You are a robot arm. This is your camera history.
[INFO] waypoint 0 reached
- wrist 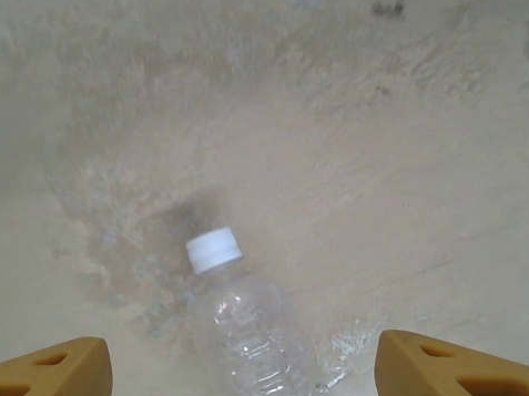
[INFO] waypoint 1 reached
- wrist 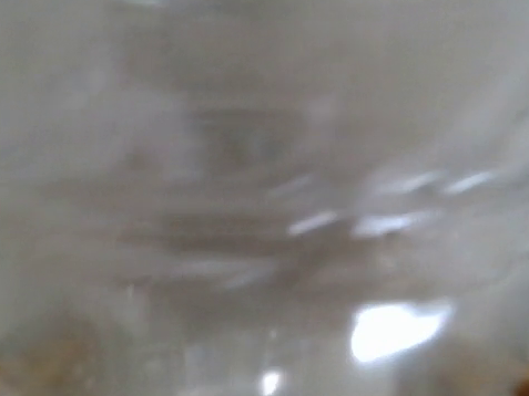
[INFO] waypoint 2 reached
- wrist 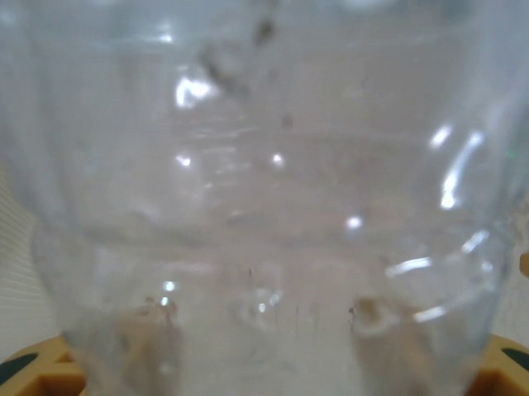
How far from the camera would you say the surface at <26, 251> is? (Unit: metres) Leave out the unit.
0.36
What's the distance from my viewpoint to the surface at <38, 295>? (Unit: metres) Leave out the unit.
0.35
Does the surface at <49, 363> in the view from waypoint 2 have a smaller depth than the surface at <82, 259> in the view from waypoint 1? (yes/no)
Yes.
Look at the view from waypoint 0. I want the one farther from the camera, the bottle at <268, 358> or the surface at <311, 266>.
surface at <311, 266>
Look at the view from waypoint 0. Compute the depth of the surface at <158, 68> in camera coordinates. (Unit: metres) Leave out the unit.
0.32
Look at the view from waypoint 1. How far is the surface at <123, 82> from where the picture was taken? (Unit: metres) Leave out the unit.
0.08
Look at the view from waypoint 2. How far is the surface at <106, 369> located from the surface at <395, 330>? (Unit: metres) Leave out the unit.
0.06
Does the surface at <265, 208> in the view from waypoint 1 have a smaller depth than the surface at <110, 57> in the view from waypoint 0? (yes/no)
Yes.
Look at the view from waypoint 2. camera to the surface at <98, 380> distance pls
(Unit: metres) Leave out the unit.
0.06
